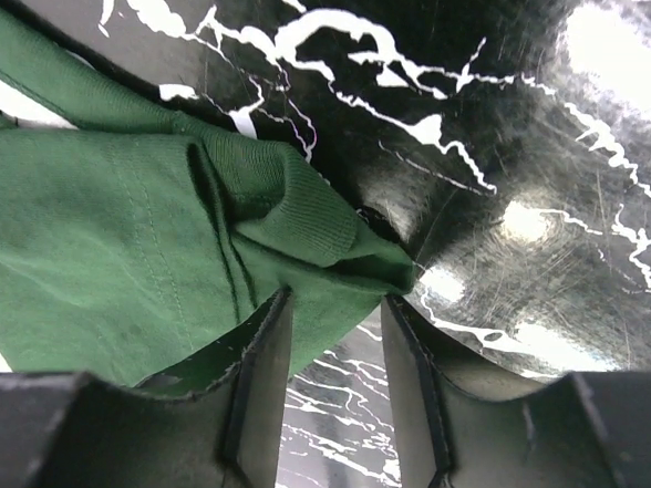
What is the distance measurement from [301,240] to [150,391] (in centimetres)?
6.2

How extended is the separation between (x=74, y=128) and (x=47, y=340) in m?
0.127

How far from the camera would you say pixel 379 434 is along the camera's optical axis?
0.227 m

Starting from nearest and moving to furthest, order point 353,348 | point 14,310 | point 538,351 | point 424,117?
1. point 424,117
2. point 538,351
3. point 353,348
4. point 14,310

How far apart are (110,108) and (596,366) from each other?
175 mm

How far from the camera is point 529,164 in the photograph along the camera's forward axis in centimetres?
10.4

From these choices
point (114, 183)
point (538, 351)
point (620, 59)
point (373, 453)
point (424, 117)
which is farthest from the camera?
point (373, 453)

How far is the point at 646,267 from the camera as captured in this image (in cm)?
11.3

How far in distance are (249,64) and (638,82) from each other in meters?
0.086

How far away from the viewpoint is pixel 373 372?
18.7cm

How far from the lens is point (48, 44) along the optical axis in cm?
11.5

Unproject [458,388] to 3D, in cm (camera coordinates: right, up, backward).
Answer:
(2.1, -2.2, -6.6)

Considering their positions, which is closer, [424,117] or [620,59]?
[620,59]

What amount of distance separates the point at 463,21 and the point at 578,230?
0.062 metres

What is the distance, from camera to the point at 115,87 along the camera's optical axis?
0.118 metres

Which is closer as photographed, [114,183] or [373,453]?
[114,183]

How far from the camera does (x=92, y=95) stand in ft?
0.395

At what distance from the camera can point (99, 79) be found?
0.118m

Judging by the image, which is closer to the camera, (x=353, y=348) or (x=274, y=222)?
(x=274, y=222)

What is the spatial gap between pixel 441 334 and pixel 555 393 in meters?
0.065

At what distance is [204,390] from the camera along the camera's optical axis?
0.069 m

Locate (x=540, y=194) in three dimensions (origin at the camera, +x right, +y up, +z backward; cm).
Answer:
(5.5, 1.3, -10.8)

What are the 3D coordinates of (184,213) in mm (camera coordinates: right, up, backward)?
(-41, 9, -128)
